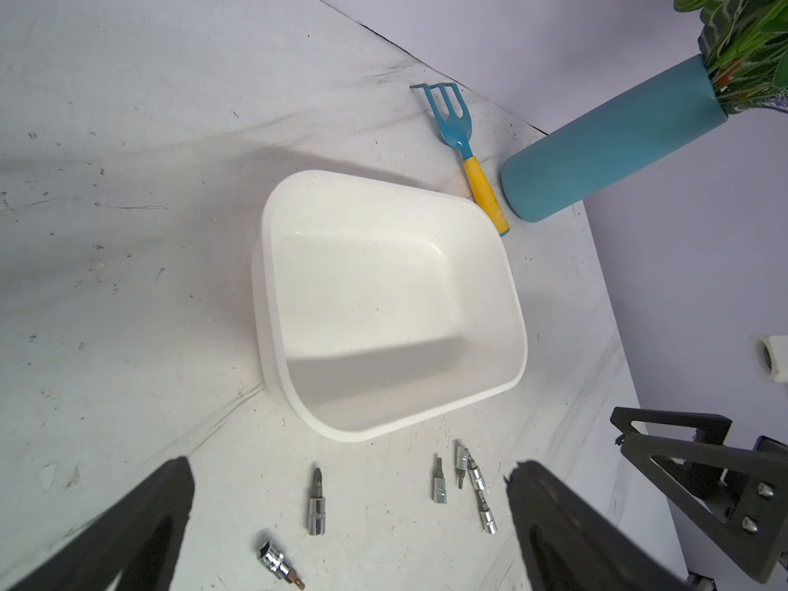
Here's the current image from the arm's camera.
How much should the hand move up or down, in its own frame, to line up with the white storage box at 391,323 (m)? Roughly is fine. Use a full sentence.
The up/down offset of the white storage box at 391,323 from the tool axis, in the gripper frame, is 0.08 meters down.
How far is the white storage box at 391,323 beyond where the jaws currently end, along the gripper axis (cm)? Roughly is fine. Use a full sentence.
Along the gripper's pointing direction, the white storage box at 391,323 lies ahead of the fingertips by 20 centimeters.
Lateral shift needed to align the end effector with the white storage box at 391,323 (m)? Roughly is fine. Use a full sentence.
For the fingers to line up with the white storage box at 391,323, the hand should shift 0.03 meters right.
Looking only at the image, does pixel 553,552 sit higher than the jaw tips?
No.
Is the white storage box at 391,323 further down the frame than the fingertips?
No.
